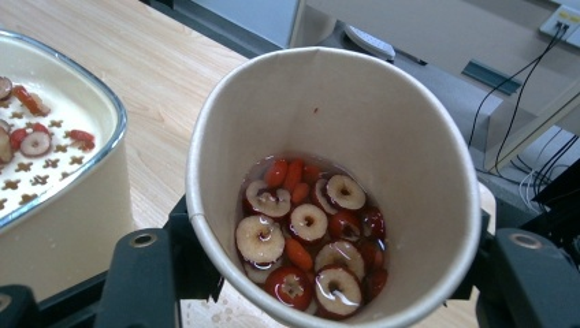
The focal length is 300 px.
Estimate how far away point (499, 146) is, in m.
1.38
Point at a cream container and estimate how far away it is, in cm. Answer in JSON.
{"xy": [64, 201], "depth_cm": 12.6}
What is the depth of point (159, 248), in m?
0.06
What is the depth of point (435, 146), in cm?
8.8
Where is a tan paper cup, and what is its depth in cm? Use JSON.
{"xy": [324, 103], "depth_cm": 12.2}
